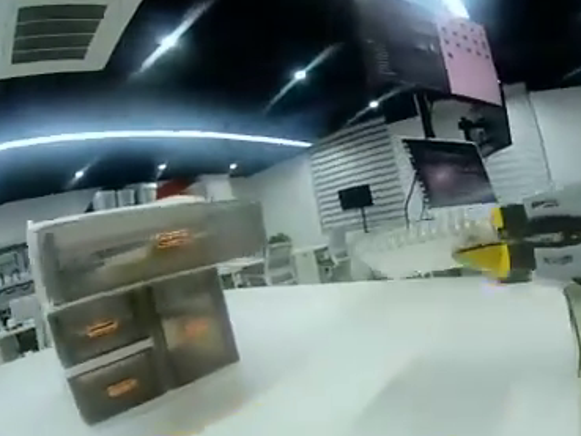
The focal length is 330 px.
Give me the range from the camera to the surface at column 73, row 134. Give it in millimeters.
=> 3102 millimeters
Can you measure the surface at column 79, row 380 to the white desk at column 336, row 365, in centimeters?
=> 29.3 centimeters
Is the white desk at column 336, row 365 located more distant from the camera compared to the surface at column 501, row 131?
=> nope
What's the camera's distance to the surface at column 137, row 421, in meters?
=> 0.278 meters
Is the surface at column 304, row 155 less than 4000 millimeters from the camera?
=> nope
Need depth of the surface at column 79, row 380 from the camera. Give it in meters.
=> 0.264 meters
